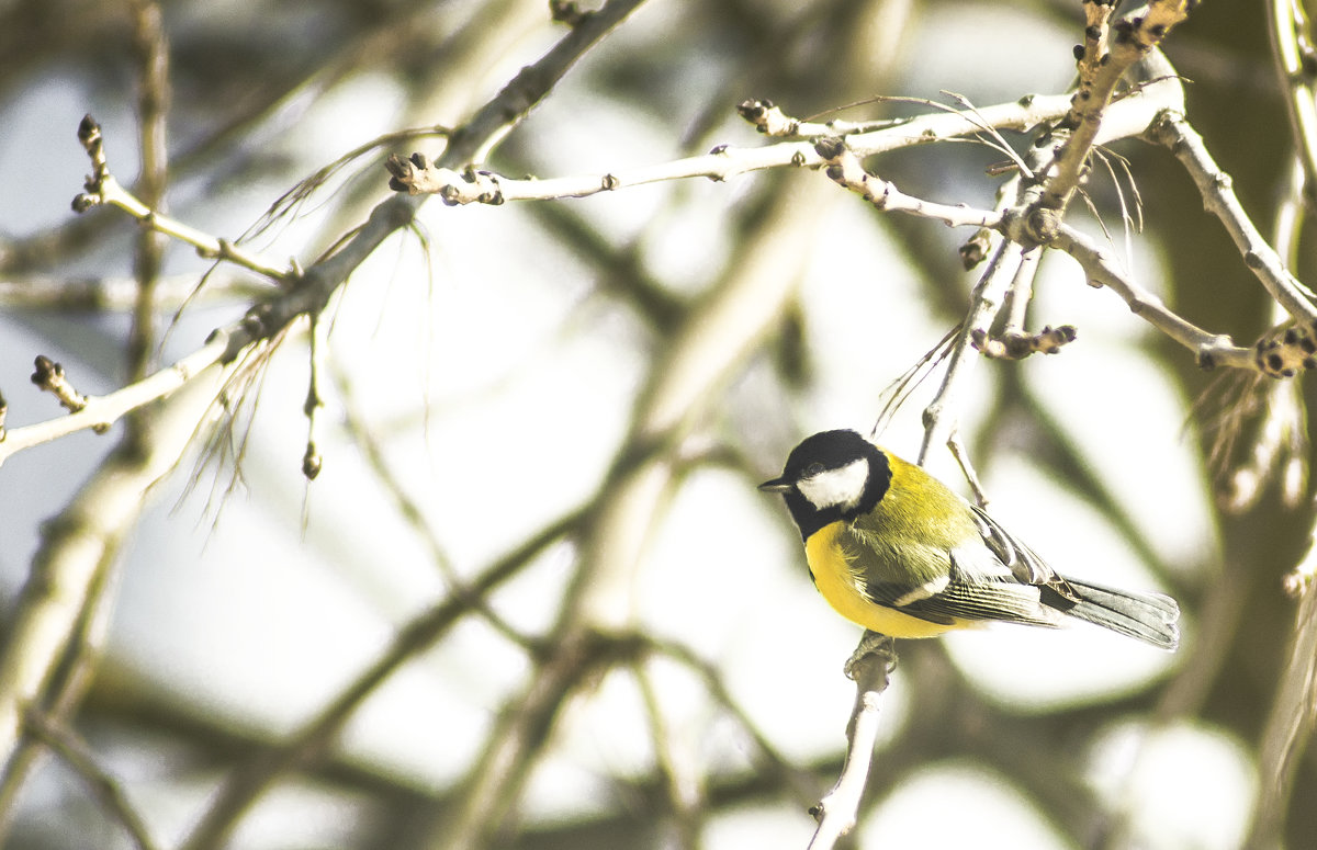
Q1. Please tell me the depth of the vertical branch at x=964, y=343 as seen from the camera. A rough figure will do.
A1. 0.35 metres

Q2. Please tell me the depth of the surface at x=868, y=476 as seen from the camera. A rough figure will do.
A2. 0.45 metres

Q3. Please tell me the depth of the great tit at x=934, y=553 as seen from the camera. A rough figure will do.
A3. 0.42 metres

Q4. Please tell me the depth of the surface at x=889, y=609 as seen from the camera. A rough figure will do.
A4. 0.41 metres

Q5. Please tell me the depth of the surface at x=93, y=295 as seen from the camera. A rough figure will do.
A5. 0.53 metres

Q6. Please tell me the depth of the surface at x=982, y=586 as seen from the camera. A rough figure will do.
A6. 0.41 metres

